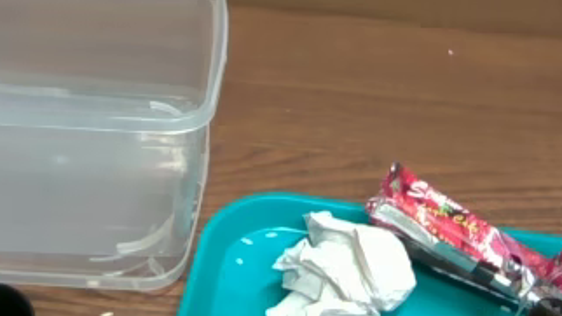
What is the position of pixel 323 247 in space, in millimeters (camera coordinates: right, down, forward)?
(21, 44, 289)

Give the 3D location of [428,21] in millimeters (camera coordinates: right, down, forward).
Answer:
(161, -149, 619)

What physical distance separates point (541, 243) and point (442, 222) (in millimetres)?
67

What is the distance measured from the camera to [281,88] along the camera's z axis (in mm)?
476

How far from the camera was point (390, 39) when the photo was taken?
574 mm

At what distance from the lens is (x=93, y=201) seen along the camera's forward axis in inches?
13.36

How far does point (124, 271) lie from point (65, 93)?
184mm

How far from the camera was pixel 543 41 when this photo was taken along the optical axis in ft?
2.024

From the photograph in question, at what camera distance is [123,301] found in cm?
28.9

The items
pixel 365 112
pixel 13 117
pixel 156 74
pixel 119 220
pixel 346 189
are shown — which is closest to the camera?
pixel 13 117

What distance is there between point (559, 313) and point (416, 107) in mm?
399

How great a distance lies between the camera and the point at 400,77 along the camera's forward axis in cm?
51.6

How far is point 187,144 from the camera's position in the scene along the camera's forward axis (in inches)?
9.65

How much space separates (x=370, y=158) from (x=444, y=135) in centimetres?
7.3

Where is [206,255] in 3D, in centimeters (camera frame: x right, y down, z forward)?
(-3.9, 5.1, 30.0)

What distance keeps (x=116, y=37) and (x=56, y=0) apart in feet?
0.152

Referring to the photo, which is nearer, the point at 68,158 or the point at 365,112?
the point at 68,158

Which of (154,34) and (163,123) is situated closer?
(163,123)

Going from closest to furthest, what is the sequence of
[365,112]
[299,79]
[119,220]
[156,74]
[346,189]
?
1. [119,220]
2. [346,189]
3. [156,74]
4. [365,112]
5. [299,79]

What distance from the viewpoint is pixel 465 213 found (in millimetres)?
334

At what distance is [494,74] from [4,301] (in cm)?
46.1

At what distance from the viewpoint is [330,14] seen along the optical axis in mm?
611

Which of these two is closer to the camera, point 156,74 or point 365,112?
point 156,74
